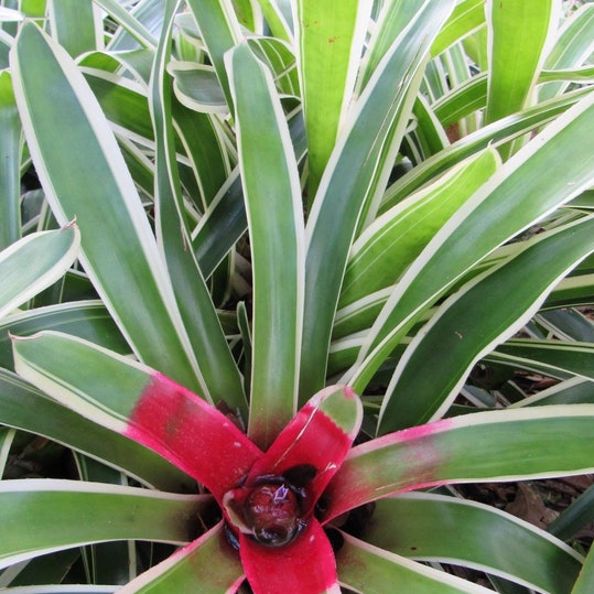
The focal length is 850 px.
Measured from the camera, the plant center whorl is 56.1cm away.
The real-world width of the plant center whorl is close to 4.3cm.
The range from the camera to the green leaf at <270, 244> is 60.9cm.
